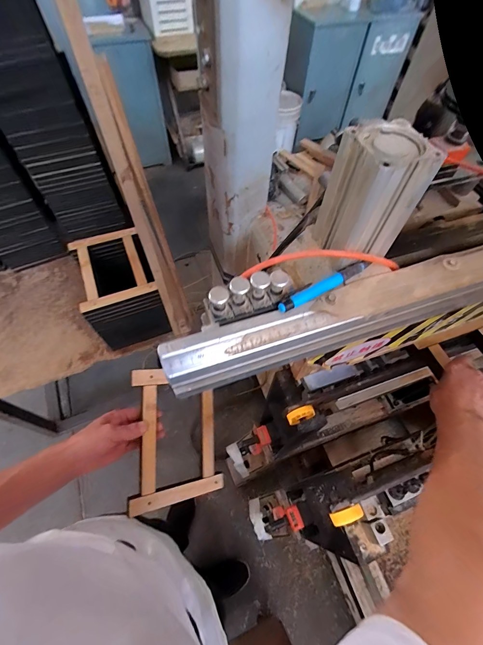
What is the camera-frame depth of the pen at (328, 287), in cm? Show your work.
Opposite edges: (278, 310), (368, 263)
True size across the line of sight ≈ 10.7 cm
Size in pixels = √((368 − 278)² + (310 − 263)²) = 102 px
Focal length ≈ 300 px
Distance from the camera = focal length × true size / size in pixels = 300 × 10.7 / 102 = 31.5 cm
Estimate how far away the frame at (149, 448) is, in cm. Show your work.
Opposite edges: (159, 368), (159, 510)
True size across the line of sight ≈ 26.5 cm
Size in pixels = 510 − 368 = 142 px
Distance from the camera = focal length × true size / size in pixels = 300 × 26.5 / 142 = 56.0 cm
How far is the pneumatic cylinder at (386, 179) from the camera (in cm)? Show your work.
Opposite edges: (401, 119), (360, 251)
True size across the line of sight ≈ 13.8 cm
Size in pixels = √((401 − 360)² + (251 − 119)²) = 138 px
Distance from the camera = focal length × true size / size in pixels = 300 × 13.8 / 138 = 30.0 cm
